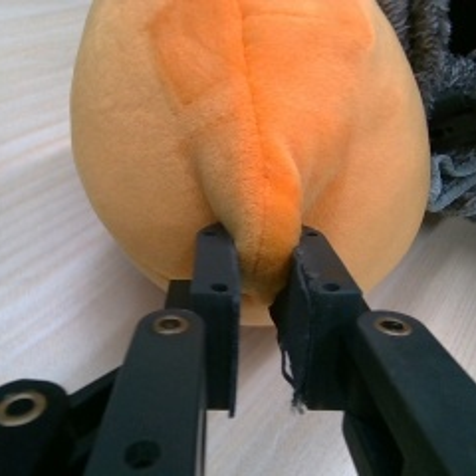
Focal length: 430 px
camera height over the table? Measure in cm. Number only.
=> 14.2
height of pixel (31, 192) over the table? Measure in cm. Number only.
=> 0.0
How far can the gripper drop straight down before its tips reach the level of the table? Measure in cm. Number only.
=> 5.7
